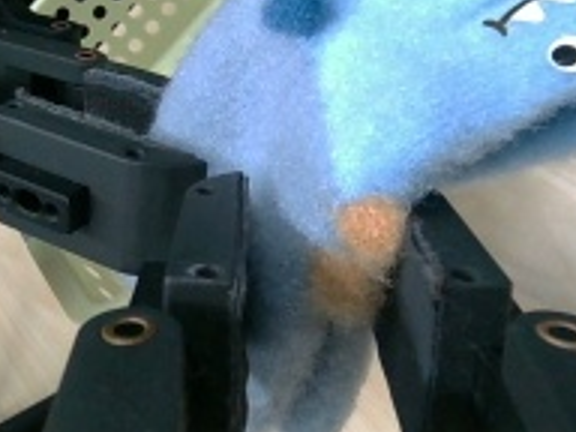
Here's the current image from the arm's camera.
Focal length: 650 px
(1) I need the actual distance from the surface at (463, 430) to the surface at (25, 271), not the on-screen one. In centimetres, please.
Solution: about 36.3 cm
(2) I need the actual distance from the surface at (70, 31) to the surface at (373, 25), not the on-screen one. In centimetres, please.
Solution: about 10.3 cm
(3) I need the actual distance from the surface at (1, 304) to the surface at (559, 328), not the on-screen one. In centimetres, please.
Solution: about 38.1 cm
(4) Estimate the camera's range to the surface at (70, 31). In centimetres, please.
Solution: about 16.4 cm
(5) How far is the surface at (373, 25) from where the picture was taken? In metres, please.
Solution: about 0.089 m
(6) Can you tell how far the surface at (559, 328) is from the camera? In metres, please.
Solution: about 0.068 m
